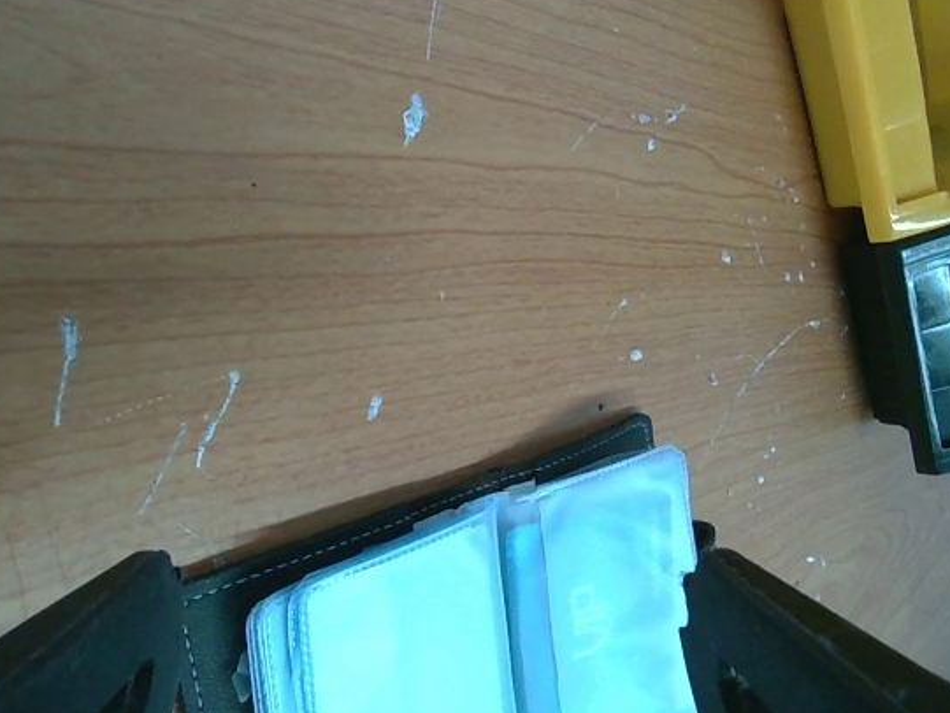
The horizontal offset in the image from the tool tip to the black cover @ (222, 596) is 41 mm to the left.
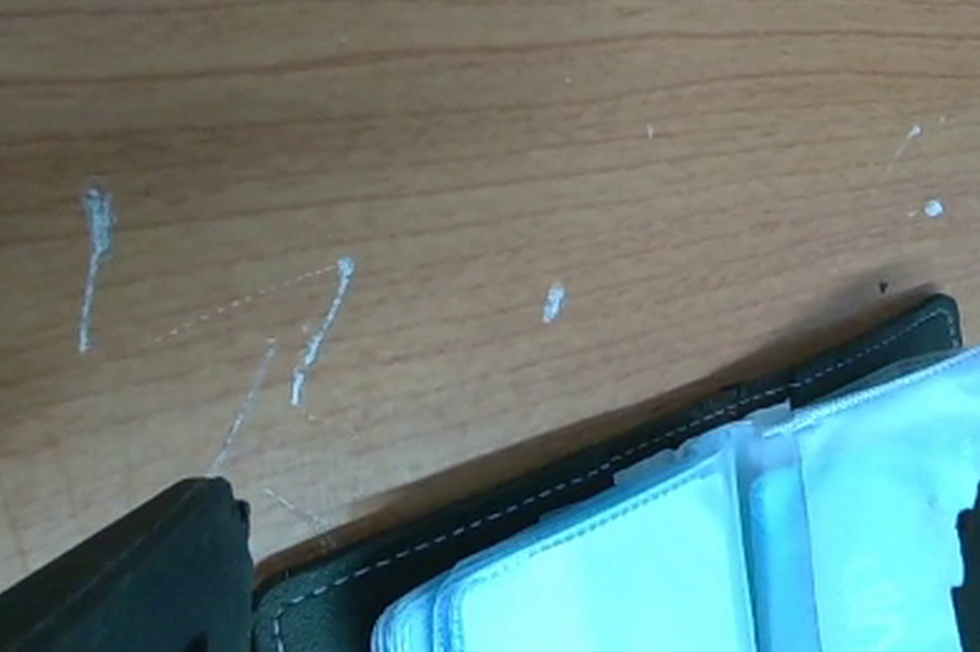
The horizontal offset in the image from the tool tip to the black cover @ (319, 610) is 37 mm to the left.
